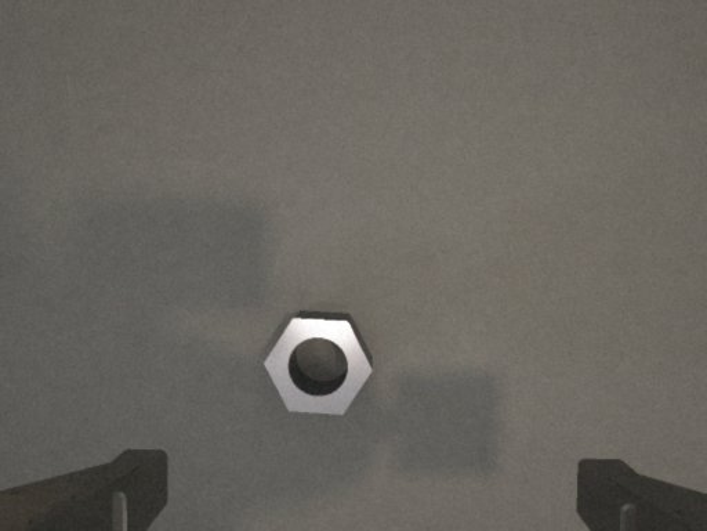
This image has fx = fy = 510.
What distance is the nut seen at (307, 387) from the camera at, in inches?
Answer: 7.1 in
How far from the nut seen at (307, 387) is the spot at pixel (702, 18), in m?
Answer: 0.186 m
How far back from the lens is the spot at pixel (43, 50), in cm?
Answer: 18.7 cm
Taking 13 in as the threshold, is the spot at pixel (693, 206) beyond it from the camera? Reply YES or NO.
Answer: NO
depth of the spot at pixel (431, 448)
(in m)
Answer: 0.192 m
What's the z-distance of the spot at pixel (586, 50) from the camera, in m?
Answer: 0.179 m
